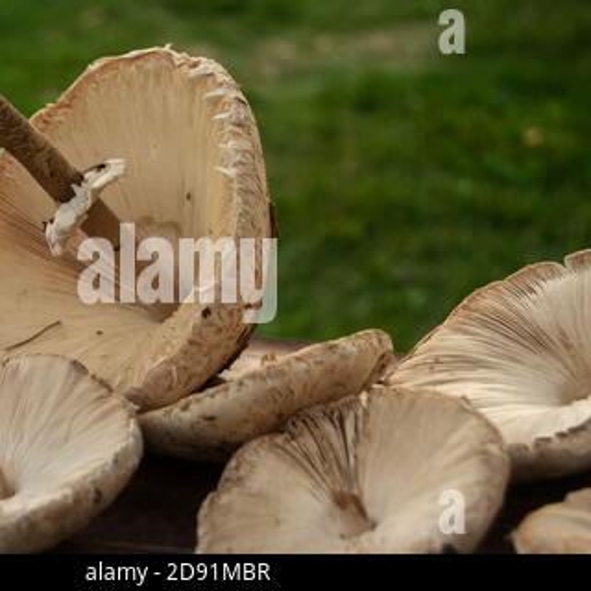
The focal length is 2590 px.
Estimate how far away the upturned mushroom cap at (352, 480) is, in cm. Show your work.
Endpoints: (203, 501), (505, 499)
Physical size ≈ 12.5 cm
Size in pixels = √((505 - 203)² + (501 - 499)²) = 302 px
Distance from the camera = focal length × physical size / size in pixels = 2590 × 12.5 / 302 = 107.2 cm
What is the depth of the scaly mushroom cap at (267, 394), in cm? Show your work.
Endpoints: (147, 446), (391, 338)
Physical size ≈ 11.4 cm
Size in pixels = √((391 - 147)² + (446 - 338)²) = 267 px
Distance from the camera = focal length × physical size / size in pixels = 2590 × 11.4 / 267 = 110.6 cm
